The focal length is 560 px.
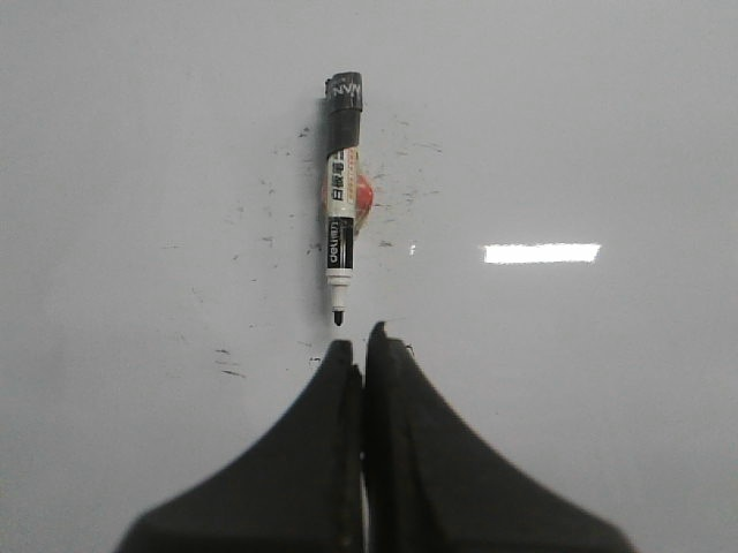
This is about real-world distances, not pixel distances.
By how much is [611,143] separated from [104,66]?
11.80 inches

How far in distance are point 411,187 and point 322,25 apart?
0.109 m

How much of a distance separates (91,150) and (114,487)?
7.65 inches

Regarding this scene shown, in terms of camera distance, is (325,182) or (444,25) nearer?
(325,182)

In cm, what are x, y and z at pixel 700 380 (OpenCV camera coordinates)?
(18.7, 7.3, 32.3)

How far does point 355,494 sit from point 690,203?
320 millimetres

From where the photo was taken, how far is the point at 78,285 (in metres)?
0.326

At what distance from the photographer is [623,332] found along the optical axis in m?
0.325

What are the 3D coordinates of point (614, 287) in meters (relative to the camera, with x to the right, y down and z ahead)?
(0.140, 0.021, 0.327)

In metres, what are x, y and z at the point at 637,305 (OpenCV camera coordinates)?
(0.153, 0.031, 0.326)

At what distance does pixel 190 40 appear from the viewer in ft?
1.098

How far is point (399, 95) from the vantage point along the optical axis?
1.093 ft

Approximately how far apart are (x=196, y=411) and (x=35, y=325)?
104 mm

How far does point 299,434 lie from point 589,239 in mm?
286

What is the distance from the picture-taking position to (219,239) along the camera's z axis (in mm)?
327

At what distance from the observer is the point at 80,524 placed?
325 millimetres

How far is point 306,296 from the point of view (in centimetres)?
32.7

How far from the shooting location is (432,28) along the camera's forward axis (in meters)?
0.336

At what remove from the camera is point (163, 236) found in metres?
0.327
